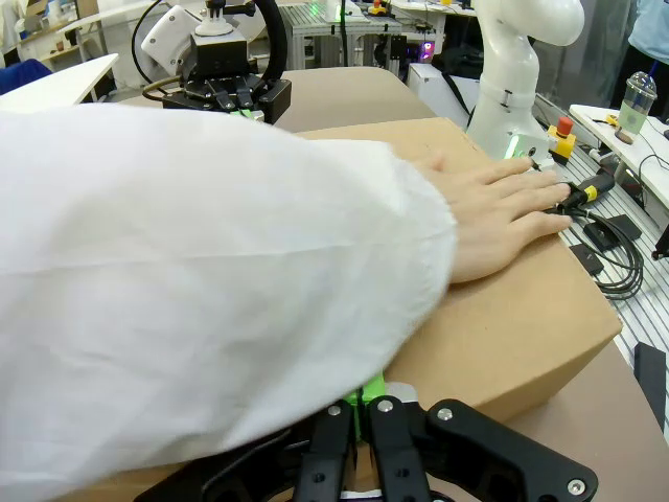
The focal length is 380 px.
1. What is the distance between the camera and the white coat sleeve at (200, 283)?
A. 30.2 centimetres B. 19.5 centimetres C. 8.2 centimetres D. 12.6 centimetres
C. 8.2 centimetres
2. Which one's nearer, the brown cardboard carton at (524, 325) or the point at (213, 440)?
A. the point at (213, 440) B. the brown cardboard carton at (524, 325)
A. the point at (213, 440)
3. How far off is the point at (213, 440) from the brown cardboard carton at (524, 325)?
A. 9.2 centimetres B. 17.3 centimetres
B. 17.3 centimetres
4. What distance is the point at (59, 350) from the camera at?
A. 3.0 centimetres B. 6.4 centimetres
B. 6.4 centimetres
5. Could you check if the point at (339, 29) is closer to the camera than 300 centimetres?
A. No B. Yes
B. Yes
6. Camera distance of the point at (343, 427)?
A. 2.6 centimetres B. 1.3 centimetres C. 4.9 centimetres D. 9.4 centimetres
D. 9.4 centimetres
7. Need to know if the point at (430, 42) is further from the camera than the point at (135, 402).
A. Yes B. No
A. Yes
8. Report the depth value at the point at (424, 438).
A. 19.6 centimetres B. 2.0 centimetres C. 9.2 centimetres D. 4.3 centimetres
C. 9.2 centimetres
